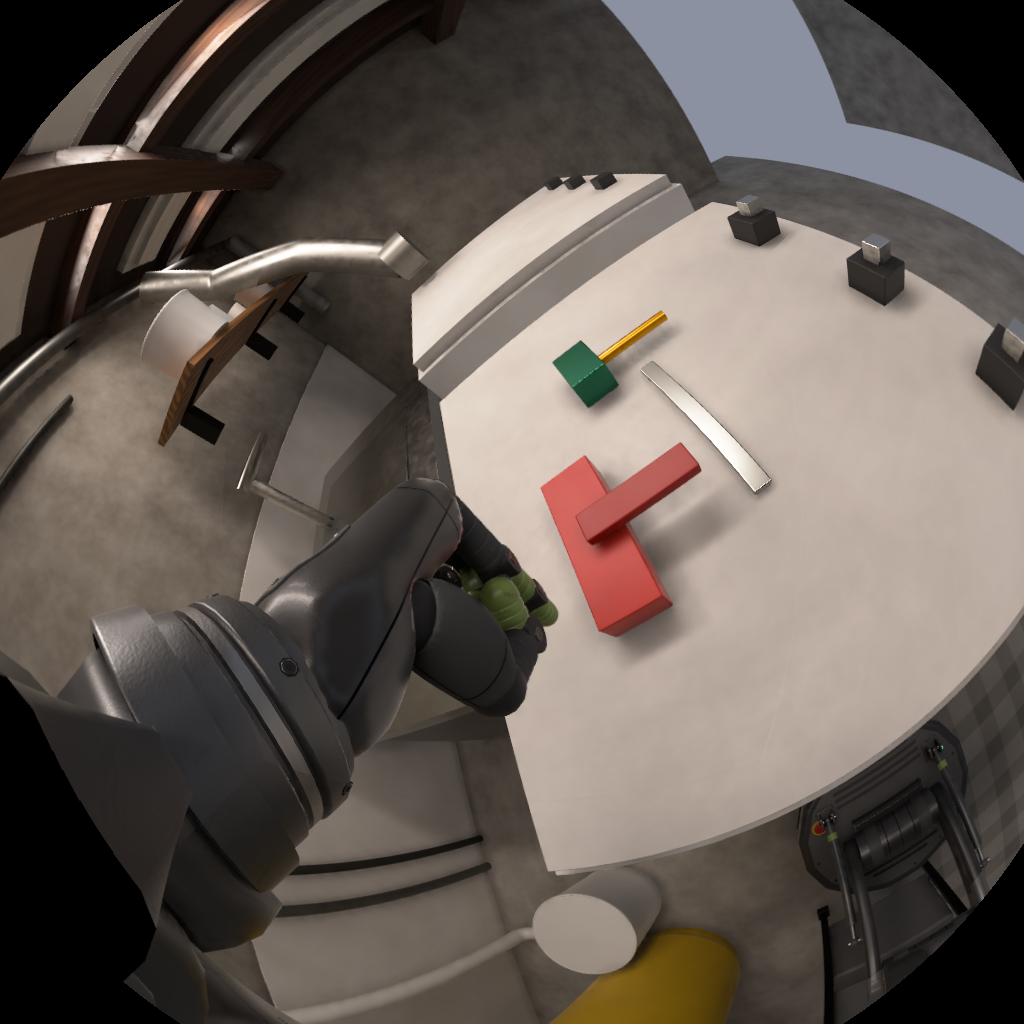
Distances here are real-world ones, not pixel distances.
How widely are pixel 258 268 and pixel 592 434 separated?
5.907 ft

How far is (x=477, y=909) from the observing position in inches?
35.30

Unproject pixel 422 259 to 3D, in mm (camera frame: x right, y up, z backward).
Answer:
(-384, 1085, -1290)

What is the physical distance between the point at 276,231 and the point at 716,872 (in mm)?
4404

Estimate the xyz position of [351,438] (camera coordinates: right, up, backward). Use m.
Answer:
(-1.103, 0.505, -2.331)

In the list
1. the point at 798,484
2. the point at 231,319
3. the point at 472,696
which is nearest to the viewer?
the point at 472,696

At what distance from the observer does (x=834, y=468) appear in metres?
0.271

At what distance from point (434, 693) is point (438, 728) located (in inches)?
19.51

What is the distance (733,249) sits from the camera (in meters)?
0.467

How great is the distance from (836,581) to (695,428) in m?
0.242

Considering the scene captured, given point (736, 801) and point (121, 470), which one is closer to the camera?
point (736, 801)

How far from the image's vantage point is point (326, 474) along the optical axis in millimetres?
1755

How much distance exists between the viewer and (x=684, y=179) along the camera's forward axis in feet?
7.022

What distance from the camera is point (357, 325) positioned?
270.9cm

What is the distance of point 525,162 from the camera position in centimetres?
196.5

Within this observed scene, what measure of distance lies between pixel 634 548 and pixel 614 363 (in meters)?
0.334

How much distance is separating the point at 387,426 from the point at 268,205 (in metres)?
2.448

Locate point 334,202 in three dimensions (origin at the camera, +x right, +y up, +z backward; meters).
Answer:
(-1.356, 2.364, -1.867)

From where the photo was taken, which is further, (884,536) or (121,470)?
(121,470)

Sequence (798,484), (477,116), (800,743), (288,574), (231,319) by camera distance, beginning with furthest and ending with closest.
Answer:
(477,116), (231,319), (798,484), (800,743), (288,574)

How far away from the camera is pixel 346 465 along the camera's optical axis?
1.589 metres

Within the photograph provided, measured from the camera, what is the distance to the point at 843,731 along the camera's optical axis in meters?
0.177

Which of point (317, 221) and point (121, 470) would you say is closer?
point (121, 470)
